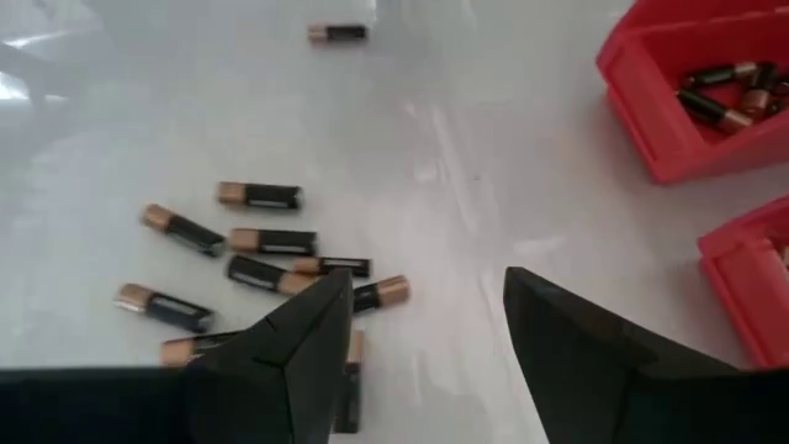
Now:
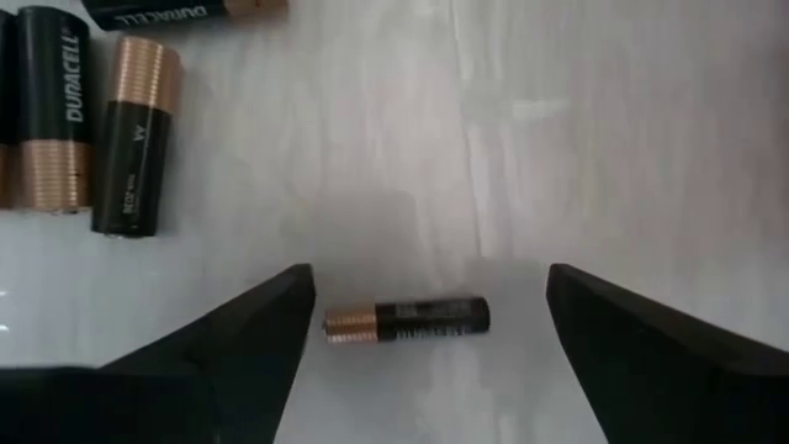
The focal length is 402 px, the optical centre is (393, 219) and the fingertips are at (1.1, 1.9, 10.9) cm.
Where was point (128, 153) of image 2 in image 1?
[347, 388]
